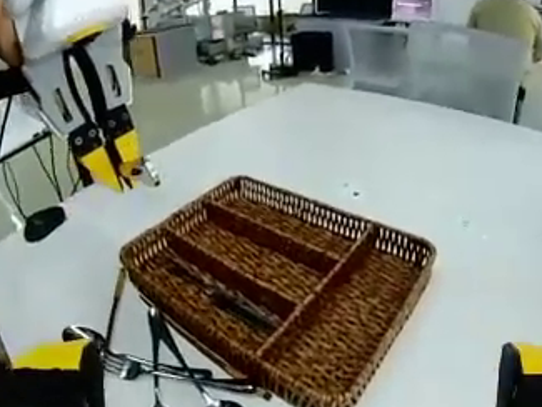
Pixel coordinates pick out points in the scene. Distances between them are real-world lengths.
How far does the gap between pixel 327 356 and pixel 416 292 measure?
12.5 cm

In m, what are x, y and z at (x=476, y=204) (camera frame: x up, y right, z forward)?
(-0.004, 0.389, 0.592)

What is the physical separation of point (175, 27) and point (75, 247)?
516.0cm

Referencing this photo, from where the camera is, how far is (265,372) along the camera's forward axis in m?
0.309

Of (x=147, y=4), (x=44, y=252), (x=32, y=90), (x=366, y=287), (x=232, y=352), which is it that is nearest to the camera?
(x=32, y=90)

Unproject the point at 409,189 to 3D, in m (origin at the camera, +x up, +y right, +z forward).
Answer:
(0.026, 0.265, 0.640)

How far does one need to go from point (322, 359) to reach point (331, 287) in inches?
3.50

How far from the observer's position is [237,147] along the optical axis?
0.833 m

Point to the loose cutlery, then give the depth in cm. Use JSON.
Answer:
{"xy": [160, 406], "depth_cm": 31.1}

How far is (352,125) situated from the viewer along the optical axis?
2.983 feet

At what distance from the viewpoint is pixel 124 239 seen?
1.856ft

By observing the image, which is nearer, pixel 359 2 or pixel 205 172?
pixel 205 172

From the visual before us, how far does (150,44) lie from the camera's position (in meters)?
4.685

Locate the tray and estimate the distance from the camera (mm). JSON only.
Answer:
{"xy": [369, 302], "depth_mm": 412}

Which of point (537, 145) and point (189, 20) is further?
point (189, 20)

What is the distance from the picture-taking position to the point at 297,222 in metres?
0.551

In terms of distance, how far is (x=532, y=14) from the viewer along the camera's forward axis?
1.481 m

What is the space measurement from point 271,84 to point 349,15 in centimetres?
147.0

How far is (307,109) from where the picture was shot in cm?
104.0
